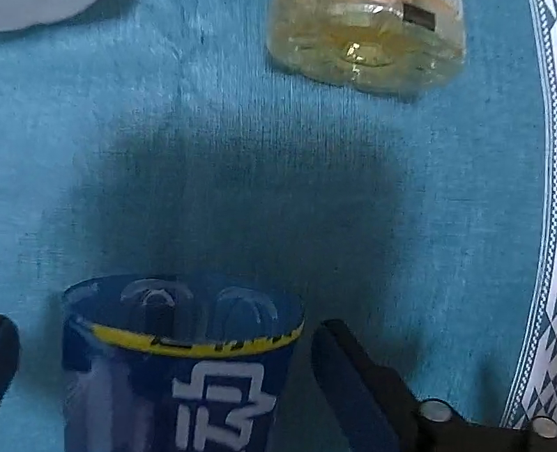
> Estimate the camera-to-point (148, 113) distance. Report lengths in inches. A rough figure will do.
5
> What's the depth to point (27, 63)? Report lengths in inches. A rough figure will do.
5
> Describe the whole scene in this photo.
A blue cup with a yellow band and pale markings stands on a teal cloth. A clear container with something yellowish in it is at the top, and part of a white object shows in the top left corner. Dark gripper parts reach in at the lower edges, and a patterned border runs down the right side.
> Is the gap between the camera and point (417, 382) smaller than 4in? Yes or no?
no
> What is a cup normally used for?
Holding drinks
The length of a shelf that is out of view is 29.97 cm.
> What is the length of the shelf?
29.97 cm
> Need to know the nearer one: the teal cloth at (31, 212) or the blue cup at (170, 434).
blue cup
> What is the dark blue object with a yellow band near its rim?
A cup
